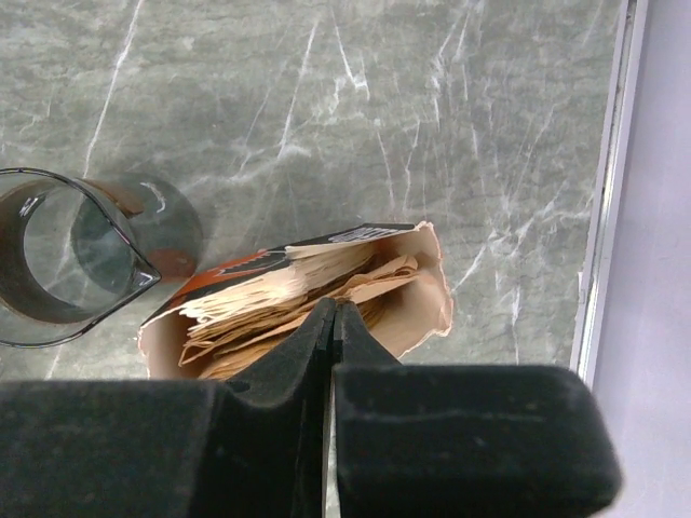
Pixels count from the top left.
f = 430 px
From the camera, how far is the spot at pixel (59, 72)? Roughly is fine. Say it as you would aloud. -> Twenty-seven centimetres
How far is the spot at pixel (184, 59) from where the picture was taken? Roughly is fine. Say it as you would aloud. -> Twenty-nine centimetres
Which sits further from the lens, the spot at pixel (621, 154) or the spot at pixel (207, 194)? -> The spot at pixel (621, 154)
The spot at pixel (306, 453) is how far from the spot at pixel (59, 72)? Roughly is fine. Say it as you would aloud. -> Thirty-two centimetres
